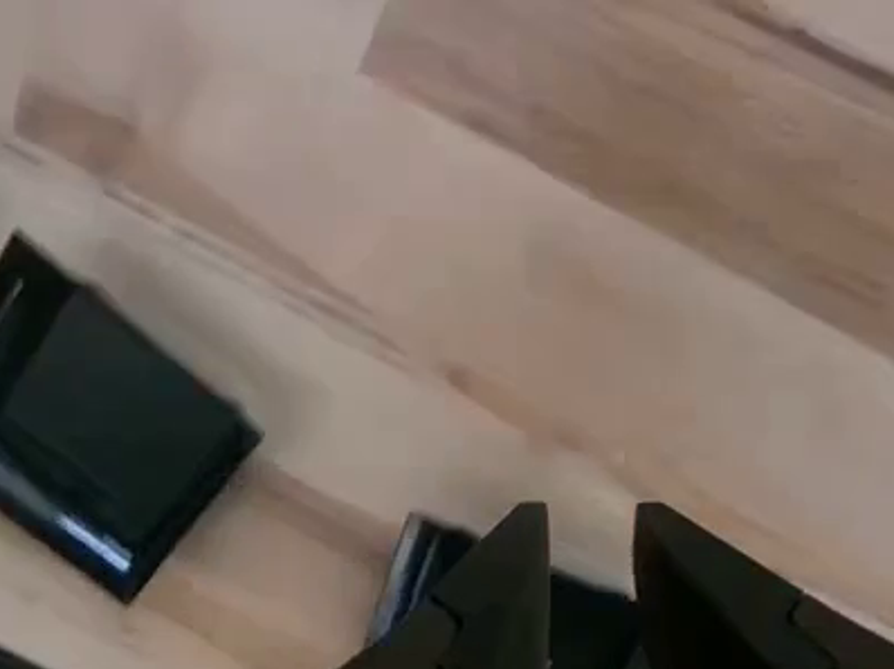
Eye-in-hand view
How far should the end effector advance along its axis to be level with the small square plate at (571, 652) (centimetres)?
Approx. 4.3 cm.
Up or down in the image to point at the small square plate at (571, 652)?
Down.
